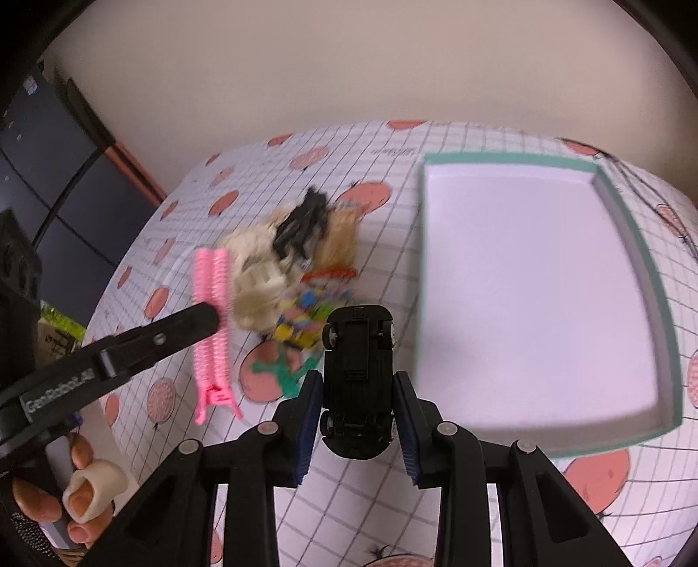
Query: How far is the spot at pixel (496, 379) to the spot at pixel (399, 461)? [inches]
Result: About 3.5 inches
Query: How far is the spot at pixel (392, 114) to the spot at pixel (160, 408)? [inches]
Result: About 23.9 inches
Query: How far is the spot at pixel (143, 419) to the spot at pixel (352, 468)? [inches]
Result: About 11.8 inches
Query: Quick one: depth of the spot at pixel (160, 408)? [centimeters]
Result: About 25.5 centimeters
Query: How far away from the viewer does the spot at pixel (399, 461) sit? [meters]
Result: About 0.163 meters
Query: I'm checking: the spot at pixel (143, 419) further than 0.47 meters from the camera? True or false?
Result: False
